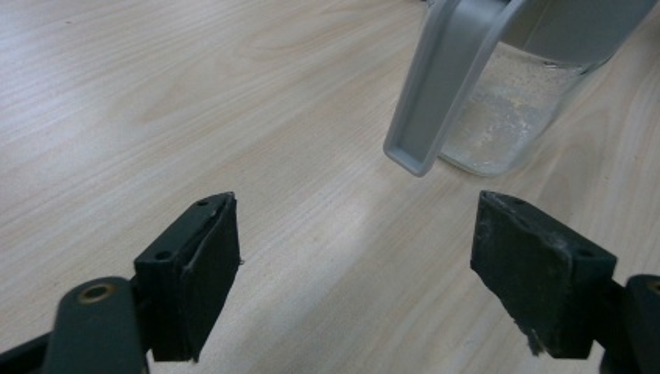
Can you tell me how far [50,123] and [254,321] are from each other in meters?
0.148

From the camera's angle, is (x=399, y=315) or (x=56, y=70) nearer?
(x=399, y=315)

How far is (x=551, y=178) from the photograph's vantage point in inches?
6.98

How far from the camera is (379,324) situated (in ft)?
0.417

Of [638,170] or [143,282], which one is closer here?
[143,282]

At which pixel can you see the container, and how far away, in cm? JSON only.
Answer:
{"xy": [509, 117], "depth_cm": 14.3}

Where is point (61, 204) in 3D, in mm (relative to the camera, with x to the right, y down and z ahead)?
(-116, 8, 144)

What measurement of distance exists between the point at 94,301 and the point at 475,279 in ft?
0.434

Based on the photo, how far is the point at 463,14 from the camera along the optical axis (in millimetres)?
105

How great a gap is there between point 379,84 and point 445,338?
0.149 meters

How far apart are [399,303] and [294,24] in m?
0.207

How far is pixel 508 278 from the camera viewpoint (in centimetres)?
8.1

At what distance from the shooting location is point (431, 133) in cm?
13.0

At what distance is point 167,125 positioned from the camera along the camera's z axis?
0.579ft

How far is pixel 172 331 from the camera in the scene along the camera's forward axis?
66 millimetres

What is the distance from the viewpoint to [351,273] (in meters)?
0.138

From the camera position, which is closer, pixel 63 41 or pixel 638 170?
pixel 638 170

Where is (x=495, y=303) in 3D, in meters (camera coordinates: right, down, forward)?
(0.067, 0.047, 0.136)
